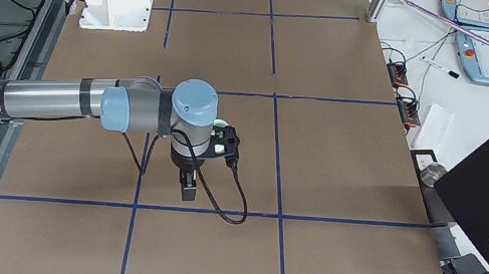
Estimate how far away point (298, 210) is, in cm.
102.0
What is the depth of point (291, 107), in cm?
121.7
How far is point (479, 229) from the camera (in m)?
0.883
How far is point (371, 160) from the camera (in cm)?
110.7
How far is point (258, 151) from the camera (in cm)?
112.3
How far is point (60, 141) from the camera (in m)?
1.143
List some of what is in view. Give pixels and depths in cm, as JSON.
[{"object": "grabber reacher tool", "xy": [426, 10], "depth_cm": 164.2}, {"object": "silver metal cylinder", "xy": [432, 173], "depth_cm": 109.9}, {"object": "black laptop", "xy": [486, 192], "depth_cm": 82.4}]
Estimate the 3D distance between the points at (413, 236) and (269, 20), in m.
0.876
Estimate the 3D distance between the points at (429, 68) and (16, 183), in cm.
150.9
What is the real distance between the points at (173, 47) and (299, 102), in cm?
49.7
